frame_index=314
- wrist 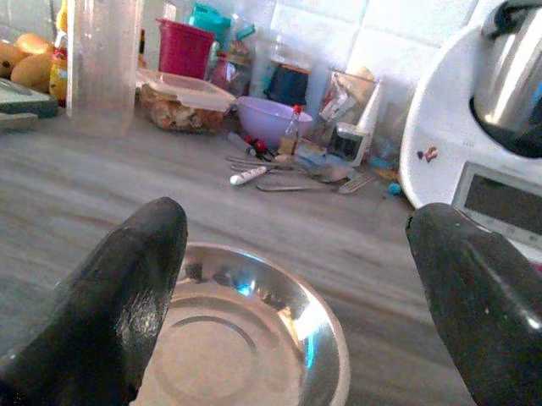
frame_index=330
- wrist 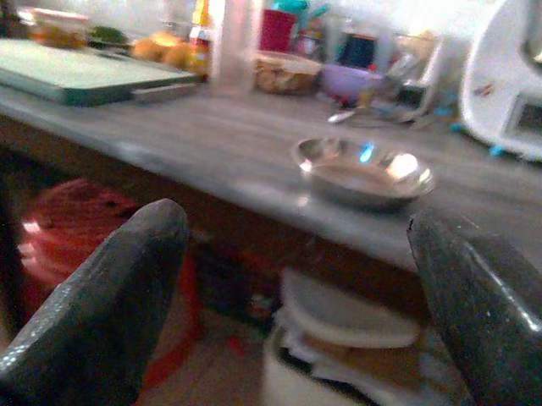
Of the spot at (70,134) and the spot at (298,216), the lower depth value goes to the spot at (298,216).
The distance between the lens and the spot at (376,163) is 375 millimetres.
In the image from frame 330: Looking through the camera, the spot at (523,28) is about 557 millimetres away.
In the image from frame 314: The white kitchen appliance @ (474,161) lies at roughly 450 millimetres from the camera.
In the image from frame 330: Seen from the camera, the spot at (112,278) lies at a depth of 63 millimetres.
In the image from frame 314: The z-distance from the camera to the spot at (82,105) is 431 millimetres.
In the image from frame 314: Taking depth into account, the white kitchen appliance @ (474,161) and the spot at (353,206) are 174 millimetres apart.
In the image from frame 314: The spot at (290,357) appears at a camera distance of 203 millimetres.
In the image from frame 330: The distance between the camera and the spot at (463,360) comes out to 72 millimetres.
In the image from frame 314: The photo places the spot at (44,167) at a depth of 335 millimetres.
